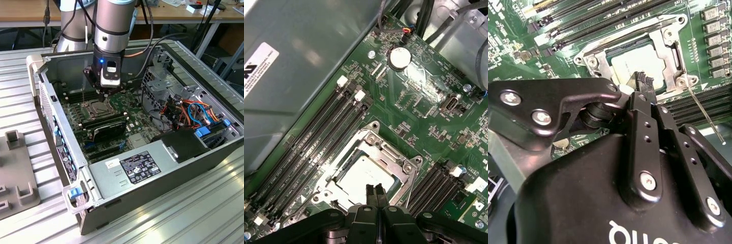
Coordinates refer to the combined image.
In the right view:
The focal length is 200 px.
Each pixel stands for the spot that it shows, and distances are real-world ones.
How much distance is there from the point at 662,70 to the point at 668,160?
0.358 feet

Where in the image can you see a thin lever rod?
[704, 113]

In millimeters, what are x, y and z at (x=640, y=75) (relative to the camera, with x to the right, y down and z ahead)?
(25, -38, 162)

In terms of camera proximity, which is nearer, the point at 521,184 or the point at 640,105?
the point at 521,184

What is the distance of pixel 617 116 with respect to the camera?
0.12m

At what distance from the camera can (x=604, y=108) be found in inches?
4.51

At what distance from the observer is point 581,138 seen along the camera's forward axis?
0.25m

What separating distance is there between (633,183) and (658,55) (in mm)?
137

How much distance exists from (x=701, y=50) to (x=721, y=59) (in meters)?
0.02

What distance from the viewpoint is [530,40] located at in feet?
0.60

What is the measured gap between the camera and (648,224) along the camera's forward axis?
0.203 ft

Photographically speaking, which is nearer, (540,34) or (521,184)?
(521,184)

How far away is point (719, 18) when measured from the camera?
0.513 ft

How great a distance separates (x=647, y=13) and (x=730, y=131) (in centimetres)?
15.0

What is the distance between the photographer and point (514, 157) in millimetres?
71

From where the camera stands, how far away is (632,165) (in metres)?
0.07

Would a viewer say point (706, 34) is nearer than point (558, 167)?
No

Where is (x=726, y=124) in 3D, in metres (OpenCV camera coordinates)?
(0.130, 0.003, 0.216)
